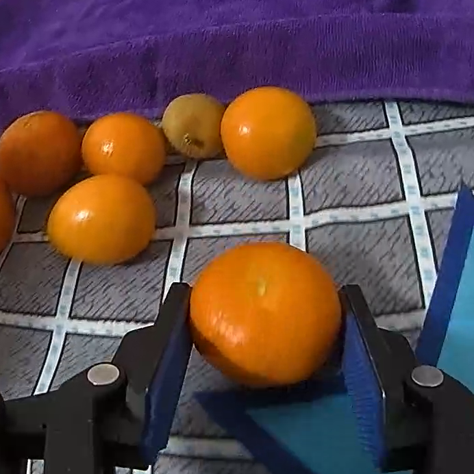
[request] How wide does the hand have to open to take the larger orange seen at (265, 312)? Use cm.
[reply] 3.8 centimetres
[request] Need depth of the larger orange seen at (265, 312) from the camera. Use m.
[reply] The camera is 0.095 metres from the larger orange seen at (265, 312).
